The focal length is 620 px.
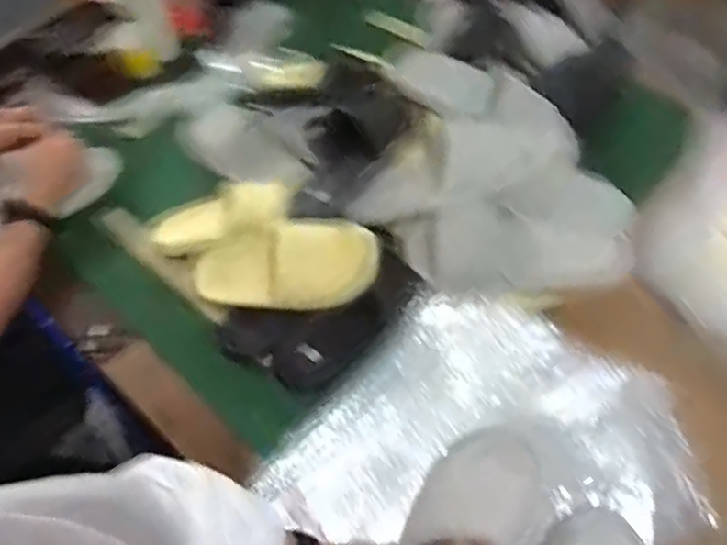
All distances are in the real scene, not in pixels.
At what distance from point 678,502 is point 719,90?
0.661 meters

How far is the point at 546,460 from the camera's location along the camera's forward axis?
0.701m

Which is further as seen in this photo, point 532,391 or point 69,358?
point 69,358

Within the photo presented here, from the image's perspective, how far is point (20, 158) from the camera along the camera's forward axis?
935 mm

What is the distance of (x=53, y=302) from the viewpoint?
35.42 inches

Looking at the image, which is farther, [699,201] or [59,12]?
[59,12]

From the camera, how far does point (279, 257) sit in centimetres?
75.7

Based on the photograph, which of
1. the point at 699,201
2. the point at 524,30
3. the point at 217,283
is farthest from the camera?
the point at 524,30

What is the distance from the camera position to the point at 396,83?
0.935m

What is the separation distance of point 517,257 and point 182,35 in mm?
772

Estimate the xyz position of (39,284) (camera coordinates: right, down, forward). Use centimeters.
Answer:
(-48.9, 2.0, 88.5)

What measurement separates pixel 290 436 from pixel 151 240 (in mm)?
375

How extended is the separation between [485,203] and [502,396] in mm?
238

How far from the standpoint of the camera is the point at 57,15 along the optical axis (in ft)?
3.618

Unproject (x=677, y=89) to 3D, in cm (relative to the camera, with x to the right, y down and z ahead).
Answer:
(48.9, -28.7, 102.7)

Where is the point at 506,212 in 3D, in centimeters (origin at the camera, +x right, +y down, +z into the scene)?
(17.2, -7.3, 78.0)

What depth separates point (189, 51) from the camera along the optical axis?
3.750 feet

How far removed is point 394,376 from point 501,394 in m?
0.129

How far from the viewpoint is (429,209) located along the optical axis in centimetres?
81.0

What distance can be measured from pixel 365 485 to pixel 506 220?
0.359 meters

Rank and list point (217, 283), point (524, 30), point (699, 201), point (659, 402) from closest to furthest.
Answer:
point (659, 402) → point (217, 283) → point (699, 201) → point (524, 30)

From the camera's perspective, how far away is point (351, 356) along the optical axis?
0.773 m
